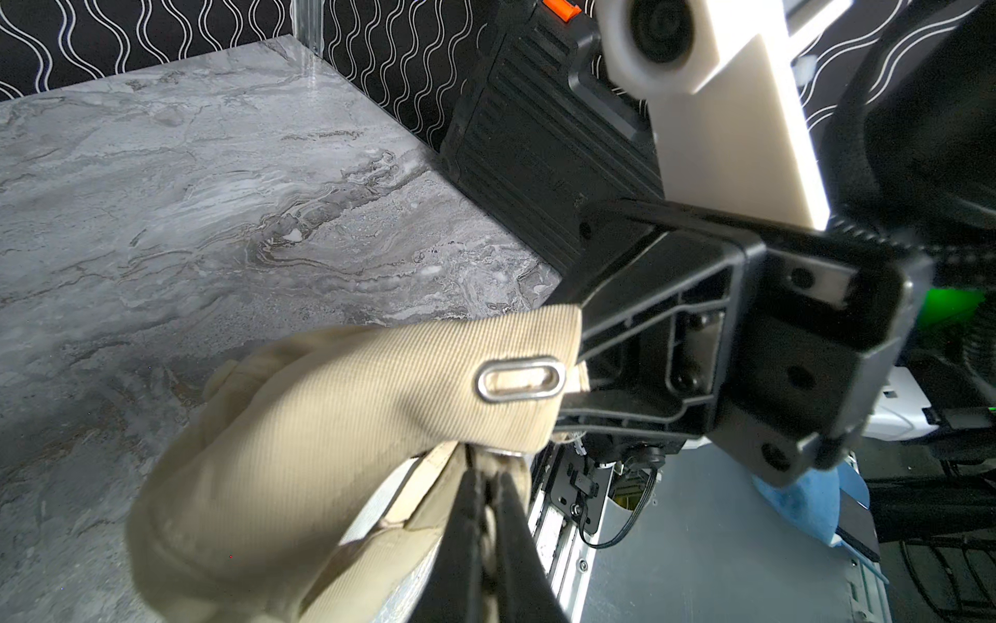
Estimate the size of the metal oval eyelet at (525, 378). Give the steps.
Actual size ≈ 2.4 cm
Edges: (475, 383), (565, 375)
Size in pixels = √((565 - 475)² + (383 - 375)²) = 90 px
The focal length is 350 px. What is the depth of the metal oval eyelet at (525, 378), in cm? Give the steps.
Depth = focal length · actual size / size in pixels = 350 · 2.4 / 90 = 9.3 cm
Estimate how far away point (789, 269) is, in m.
0.105
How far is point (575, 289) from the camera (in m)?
0.115
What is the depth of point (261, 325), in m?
0.371
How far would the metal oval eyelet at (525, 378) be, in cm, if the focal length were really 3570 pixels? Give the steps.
Depth = focal length · actual size / size in pixels = 3570 · 2.4 / 90 = 95.2 cm
